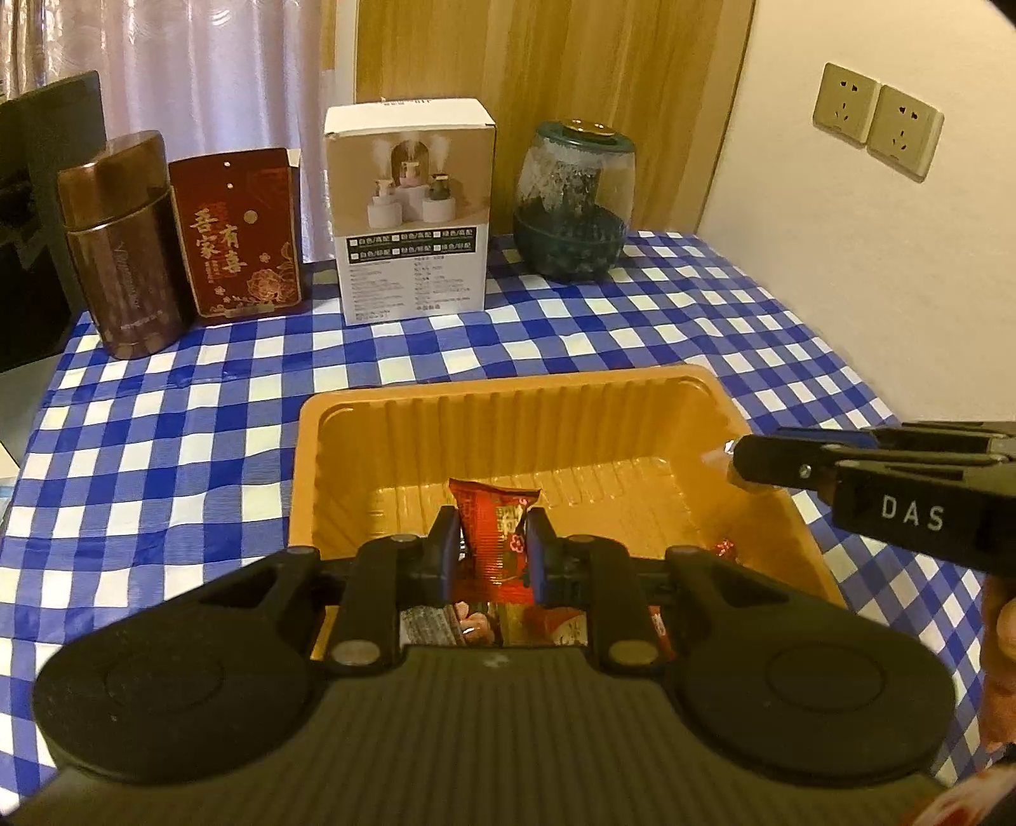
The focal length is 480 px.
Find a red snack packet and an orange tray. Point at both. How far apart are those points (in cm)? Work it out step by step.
Red snack packet: pixel (492, 511), depth ≈ 15.1 cm
Orange tray: pixel (622, 451), depth ≈ 32.9 cm
Gap in the image plane ≈ 9.2 cm
Depth gap = 32.9 - 15.1 = 17.8 cm
Total distance = sqrt(gap in the image plane^2 + depth gap^2) = sqrt(9.2^2 + 17.8^2) = 20.0 cm
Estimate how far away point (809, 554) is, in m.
0.211
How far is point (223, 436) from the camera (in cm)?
31.0
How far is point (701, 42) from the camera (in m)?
0.439
